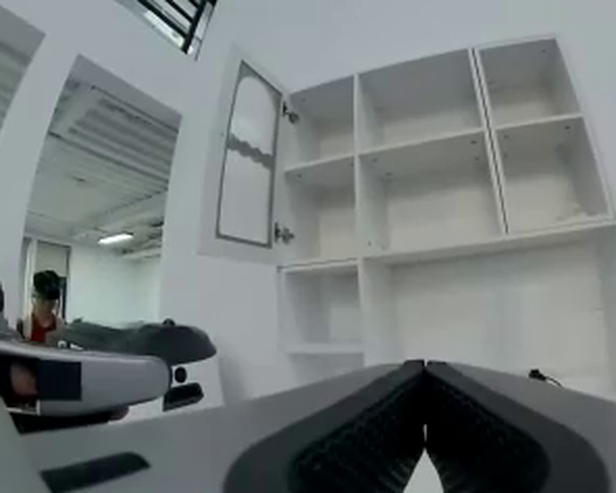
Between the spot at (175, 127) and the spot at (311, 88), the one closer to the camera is the spot at (311, 88).
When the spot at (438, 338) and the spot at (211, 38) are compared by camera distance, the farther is the spot at (211, 38).
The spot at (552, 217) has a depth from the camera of 32.5 in.
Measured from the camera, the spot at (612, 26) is 27.5 in away.
